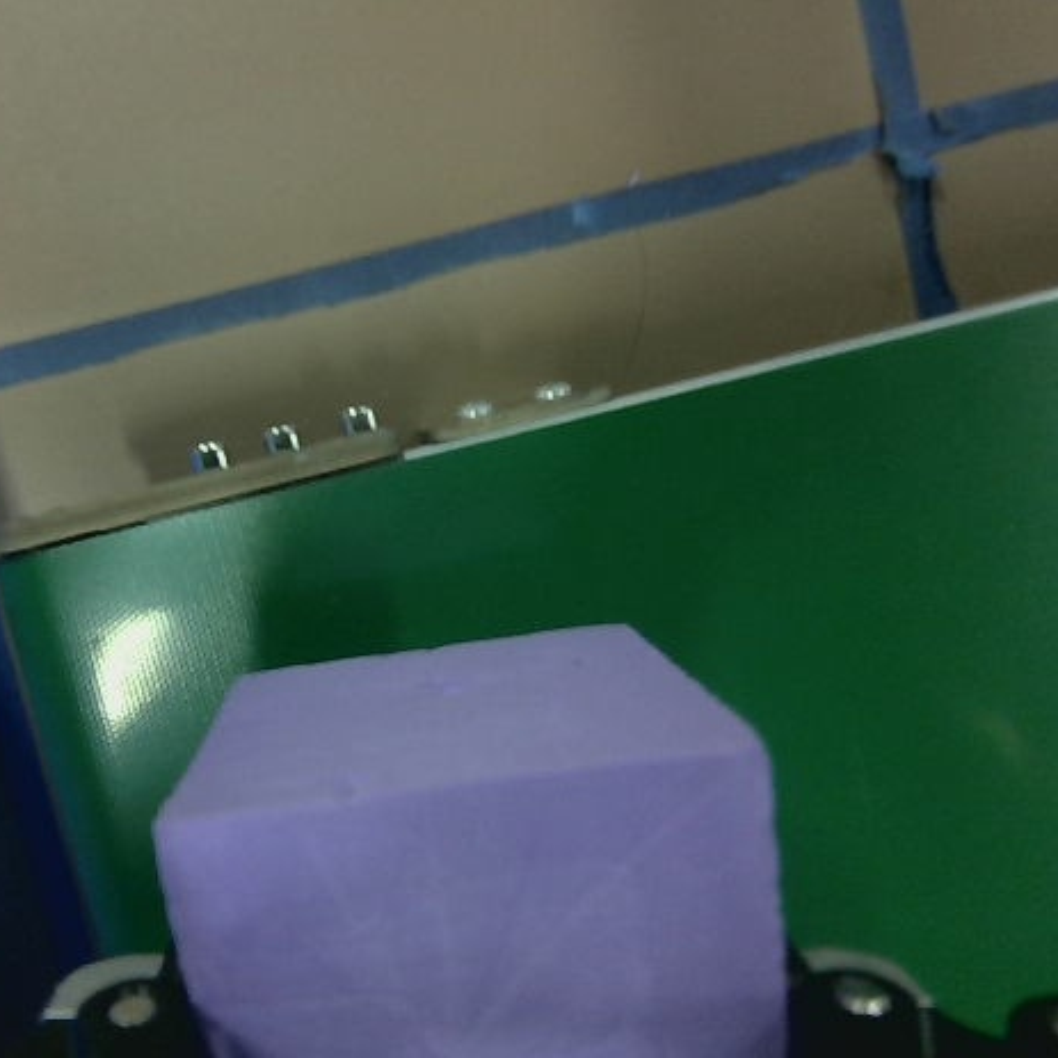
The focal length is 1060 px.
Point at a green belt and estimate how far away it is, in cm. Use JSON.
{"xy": [133, 659], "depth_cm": 18.5}
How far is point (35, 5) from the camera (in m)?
0.245
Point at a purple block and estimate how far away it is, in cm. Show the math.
Pixel: (471, 864)
Endpoints: (154, 842), (775, 842)
Size in the image = 775 − 154 = 621 px
Physical size ≈ 7.0 cm
Distance = focal length × physical size / size in the image = 1060 × 7.0 / 621 = 11.9 cm
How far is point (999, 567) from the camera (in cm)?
18.0
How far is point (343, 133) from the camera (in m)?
0.247
